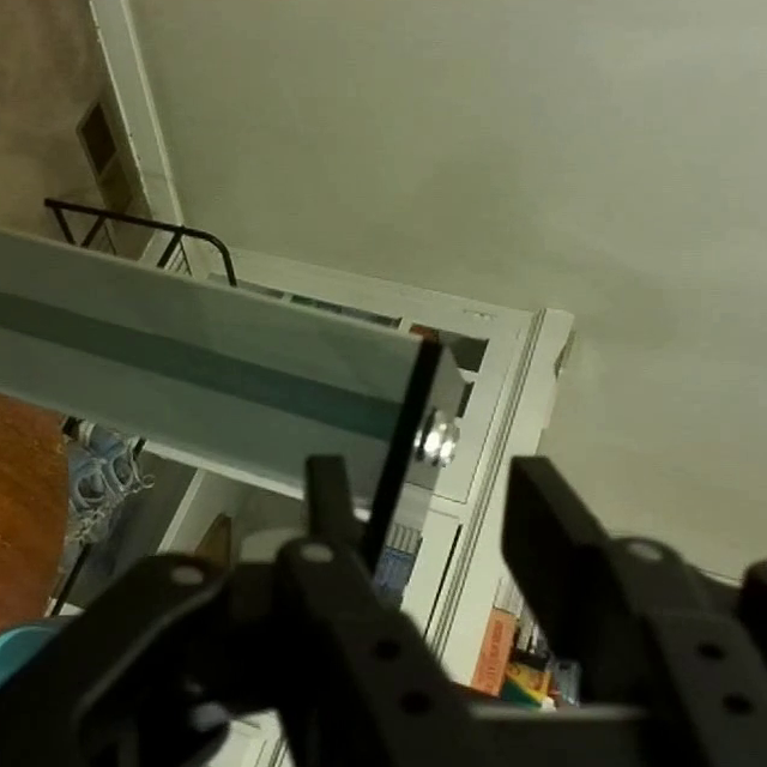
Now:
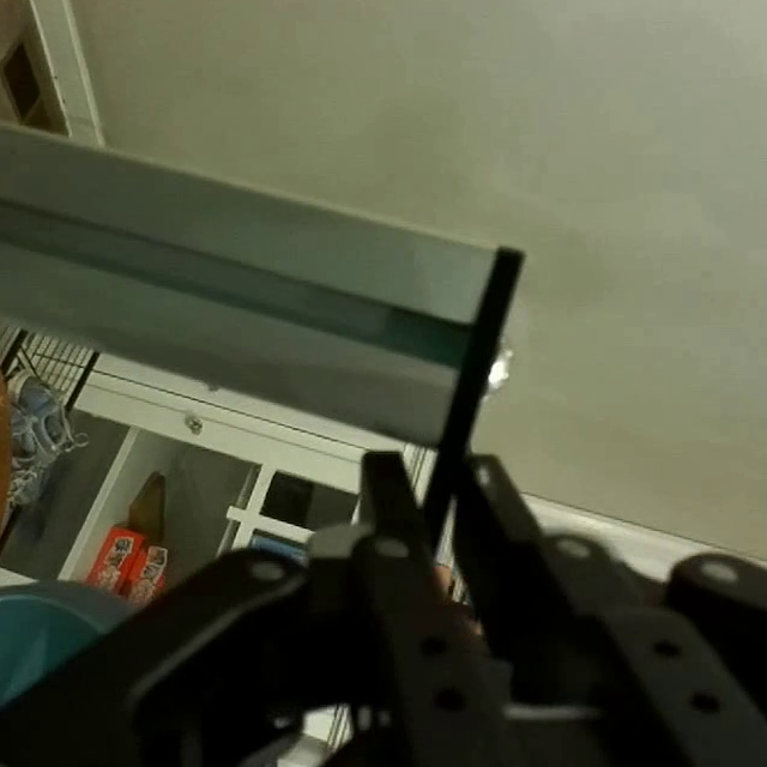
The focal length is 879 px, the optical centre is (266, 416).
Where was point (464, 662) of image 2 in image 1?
on the gripper
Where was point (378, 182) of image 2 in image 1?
[442, 228]
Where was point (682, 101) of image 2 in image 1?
[749, 144]
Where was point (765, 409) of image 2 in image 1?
out of view
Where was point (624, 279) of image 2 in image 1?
[696, 322]
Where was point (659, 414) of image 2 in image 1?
[739, 458]
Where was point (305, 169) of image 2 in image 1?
[369, 217]
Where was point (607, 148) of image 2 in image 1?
[672, 191]
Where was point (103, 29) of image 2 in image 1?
[175, 88]
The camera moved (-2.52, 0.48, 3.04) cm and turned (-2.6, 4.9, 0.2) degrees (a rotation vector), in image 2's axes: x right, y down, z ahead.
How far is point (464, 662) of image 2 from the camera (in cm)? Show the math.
Same point in image 1: it moves with the camera, so can't triangulate
Estimated depth: about 9.4 cm
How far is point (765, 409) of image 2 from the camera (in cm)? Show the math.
Same point in image 1: out of view, so can't triangulate
Estimated depth: about 215.6 cm
